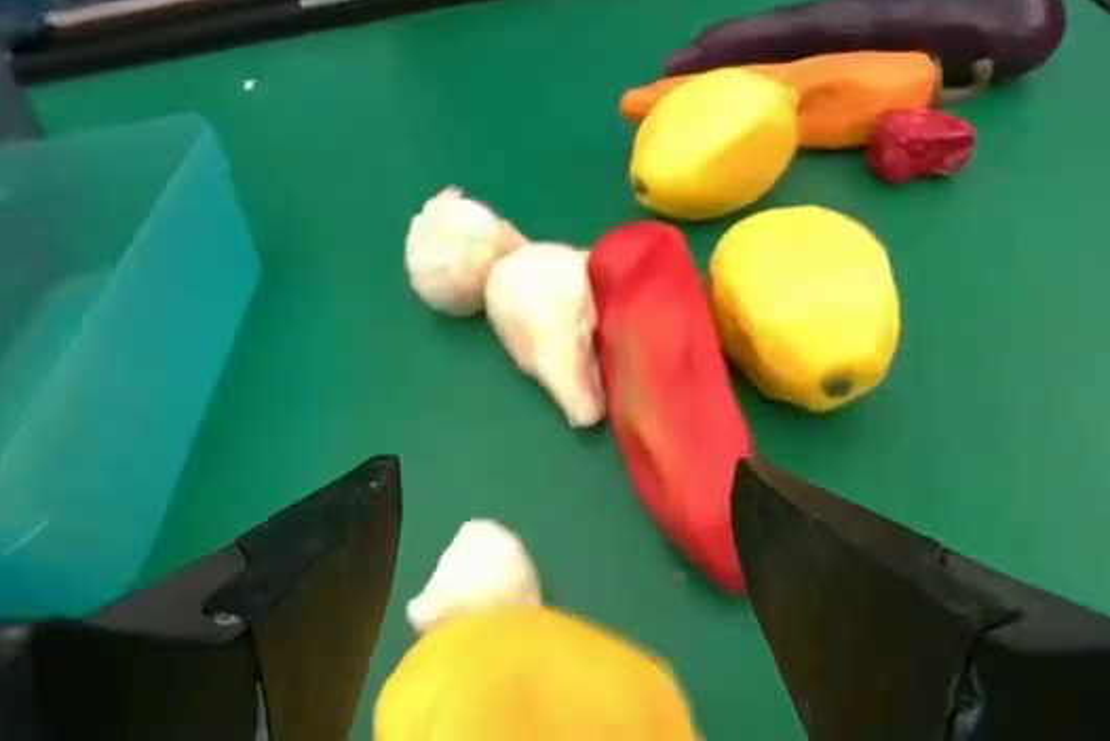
<question>If the yellow lemon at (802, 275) were pushed directly away from the centre of the photo, which way would it move in the image, left or right?</question>
<answer>Right.</answer>
<question>Which way should a virtual pan shift the view, right or left, so that the yellow lemon drifts toward the edge?</question>
<answer>Left.</answer>
